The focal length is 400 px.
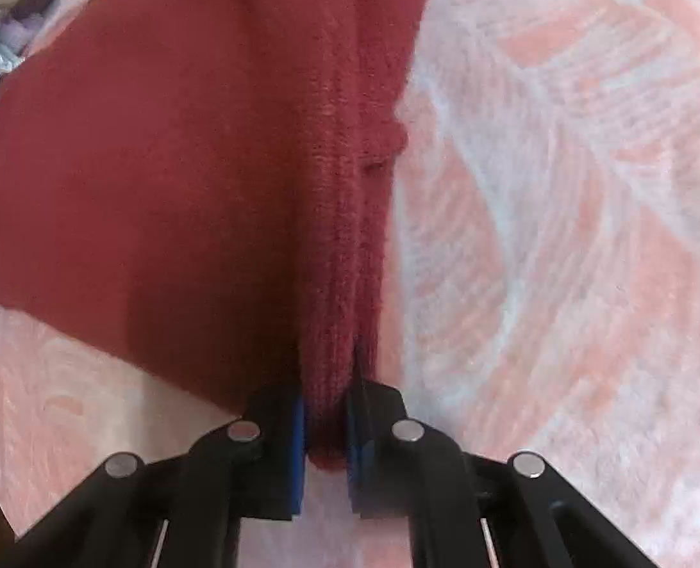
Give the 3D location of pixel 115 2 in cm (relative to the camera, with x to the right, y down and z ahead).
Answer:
(-18.3, -22.2, 21.2)

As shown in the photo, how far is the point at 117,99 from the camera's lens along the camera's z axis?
18.9cm

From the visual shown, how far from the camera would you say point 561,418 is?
104 millimetres

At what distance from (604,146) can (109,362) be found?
0.785 ft

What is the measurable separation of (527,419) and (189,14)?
0.805 feet

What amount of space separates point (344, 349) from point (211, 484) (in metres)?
0.055

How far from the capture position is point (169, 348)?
15.9 centimetres

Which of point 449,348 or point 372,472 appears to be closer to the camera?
point 372,472

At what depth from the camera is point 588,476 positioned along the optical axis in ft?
0.320

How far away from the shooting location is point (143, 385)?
16.8 cm

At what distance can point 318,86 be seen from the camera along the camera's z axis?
11.2cm

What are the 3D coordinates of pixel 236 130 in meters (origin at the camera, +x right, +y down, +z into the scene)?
(-0.046, -0.062, 0.148)

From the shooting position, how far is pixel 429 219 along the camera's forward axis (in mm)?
122

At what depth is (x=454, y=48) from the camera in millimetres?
120

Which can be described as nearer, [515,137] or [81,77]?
[515,137]

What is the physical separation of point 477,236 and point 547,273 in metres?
0.025

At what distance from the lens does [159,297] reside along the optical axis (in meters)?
0.163

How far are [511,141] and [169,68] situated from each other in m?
0.170

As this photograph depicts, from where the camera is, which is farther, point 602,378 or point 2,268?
point 2,268

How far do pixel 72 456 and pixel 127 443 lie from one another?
8.1 centimetres

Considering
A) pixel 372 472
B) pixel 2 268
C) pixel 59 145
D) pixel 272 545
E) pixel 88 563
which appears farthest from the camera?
pixel 2 268

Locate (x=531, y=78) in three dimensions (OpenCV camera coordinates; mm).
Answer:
(62, -67, 108)

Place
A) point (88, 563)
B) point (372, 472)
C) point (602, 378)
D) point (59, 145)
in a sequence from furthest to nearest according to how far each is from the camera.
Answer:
point (59, 145), point (602, 378), point (372, 472), point (88, 563)
